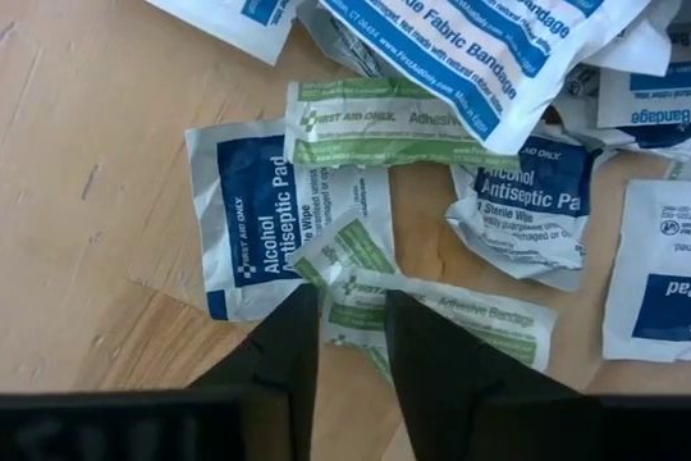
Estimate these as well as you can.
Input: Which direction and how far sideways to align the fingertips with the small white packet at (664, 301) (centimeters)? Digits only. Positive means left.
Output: -8.6
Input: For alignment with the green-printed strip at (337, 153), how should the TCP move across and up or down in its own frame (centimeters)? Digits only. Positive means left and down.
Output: [0.5, -3.9]
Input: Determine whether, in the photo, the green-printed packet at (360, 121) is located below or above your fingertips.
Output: above
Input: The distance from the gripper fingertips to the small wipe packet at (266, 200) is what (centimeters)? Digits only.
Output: 3.6
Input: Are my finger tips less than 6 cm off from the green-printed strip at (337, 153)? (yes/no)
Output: yes
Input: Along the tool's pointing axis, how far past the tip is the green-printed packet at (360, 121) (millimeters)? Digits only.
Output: 8
